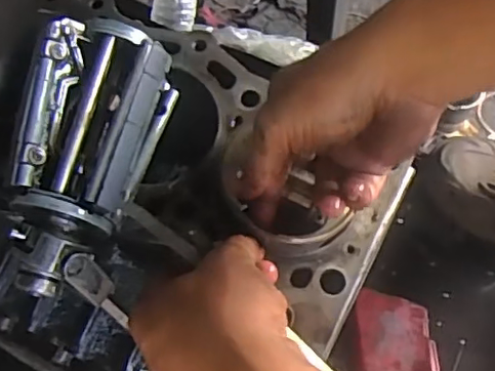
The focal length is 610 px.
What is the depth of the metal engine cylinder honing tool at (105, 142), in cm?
36.9
